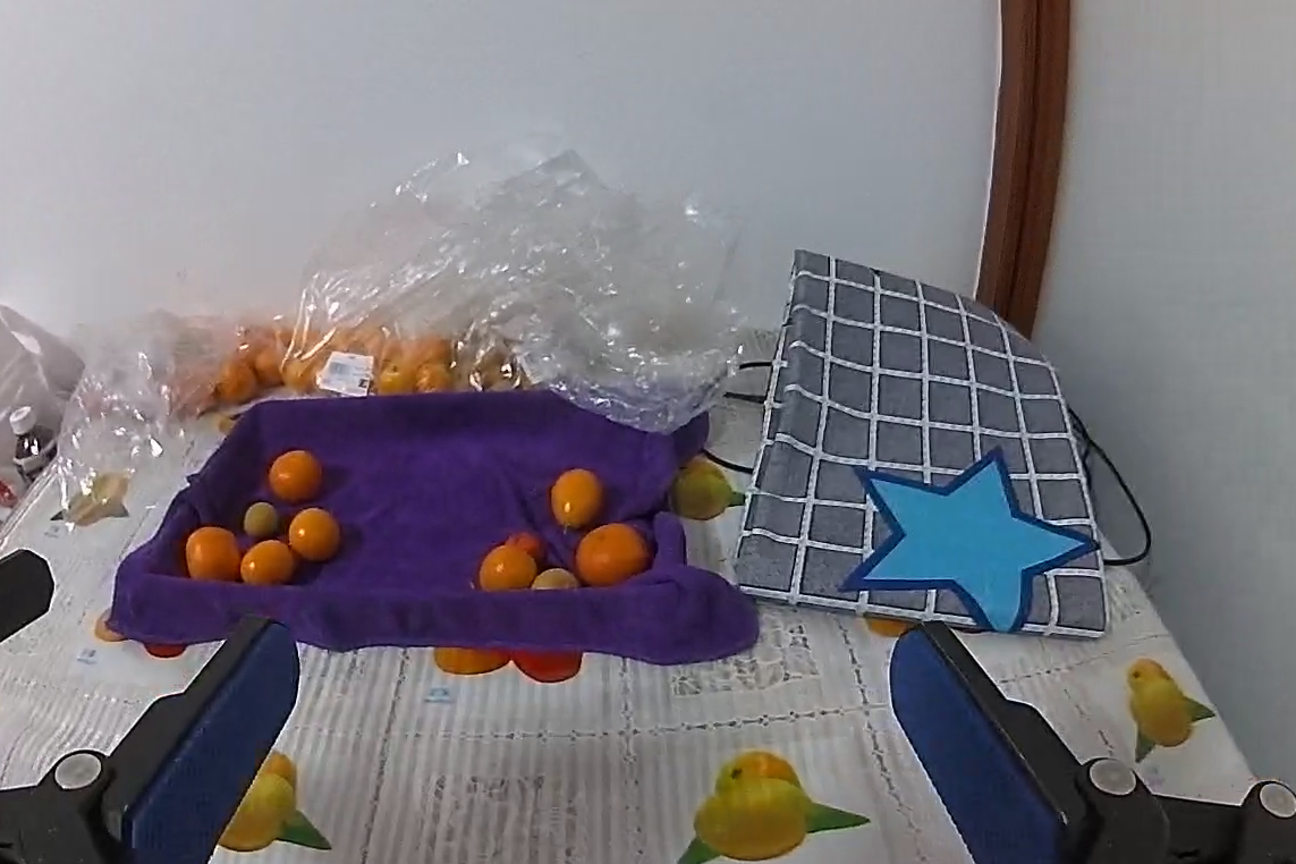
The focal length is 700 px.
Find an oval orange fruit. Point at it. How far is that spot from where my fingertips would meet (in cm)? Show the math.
Where the fingertips would meet: pixel (600, 617), depth ≈ 12.9 cm
Oval orange fruit: pixel (610, 553), depth ≈ 38.7 cm
Ahead = object depth − fingertip depth = 38.7 − 12.9 = 25.8 cm
Right of the fingertips ≈ 0.8 cm
Down from the fingertips ≈ 3.5 cm
Distance = √(ahead² + right² + down²) = √(25.8² + 0.8² + 3.5²) = 26.0 cm
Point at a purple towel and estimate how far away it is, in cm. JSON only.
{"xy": [426, 476], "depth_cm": 50.0}
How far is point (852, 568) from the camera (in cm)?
37.3
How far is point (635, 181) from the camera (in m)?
0.626
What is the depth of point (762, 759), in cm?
30.3
